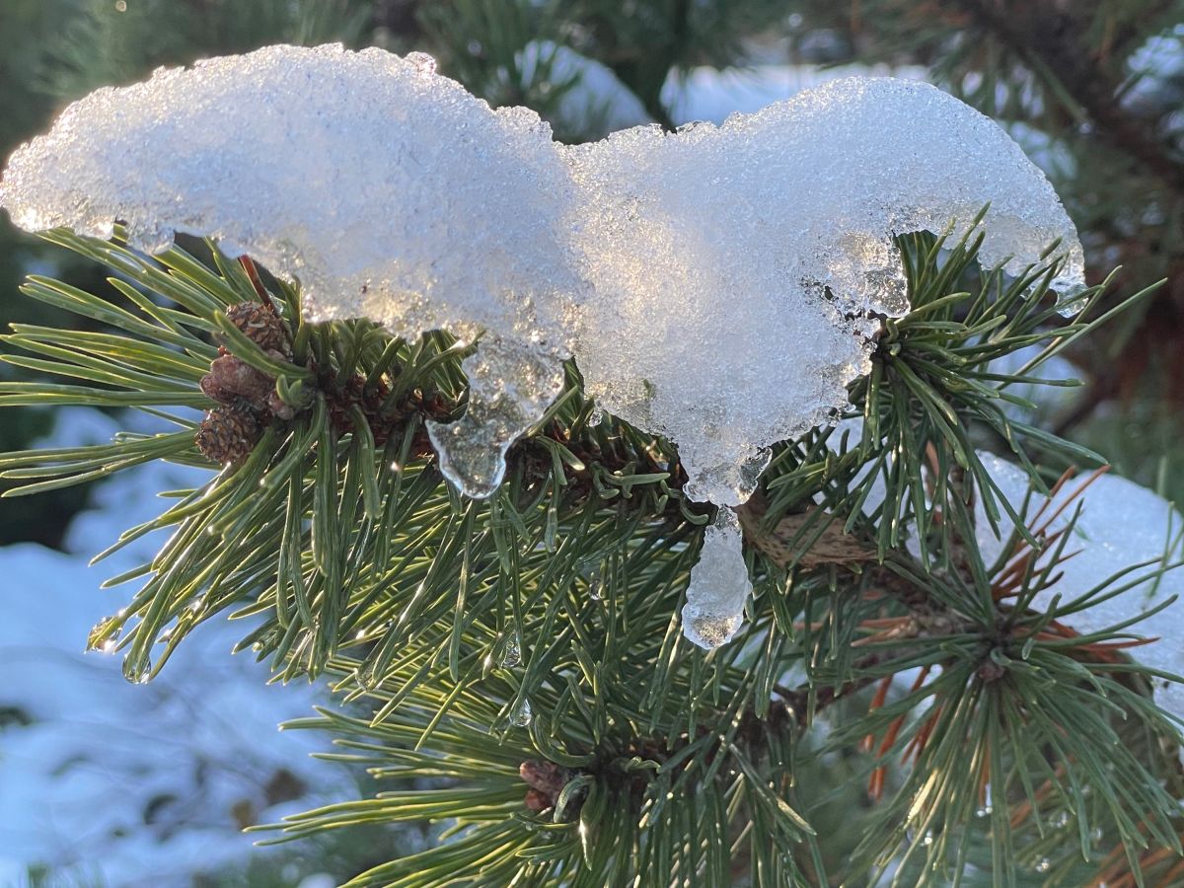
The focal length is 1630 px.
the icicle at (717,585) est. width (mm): 8
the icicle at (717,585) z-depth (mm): 215
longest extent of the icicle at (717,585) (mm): 19
